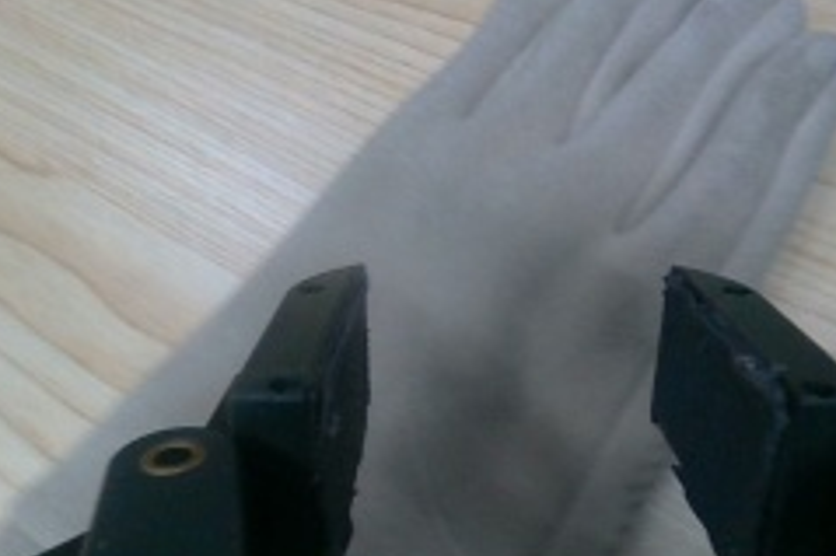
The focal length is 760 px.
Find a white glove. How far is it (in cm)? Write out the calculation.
Location: (603, 152)
Edge pixels: (317, 208), (638, 499)
Span in pixels = √((638 - 317)² + (499 - 208)²) = 433 px
Physical span ≈ 8.5 cm
Distance = focal length · physical span / span in pixels = 760 · 8.5 / 433 = 14.9 cm
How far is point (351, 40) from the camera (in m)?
0.184
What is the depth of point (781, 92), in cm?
16.1
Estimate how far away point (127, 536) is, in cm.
5.8
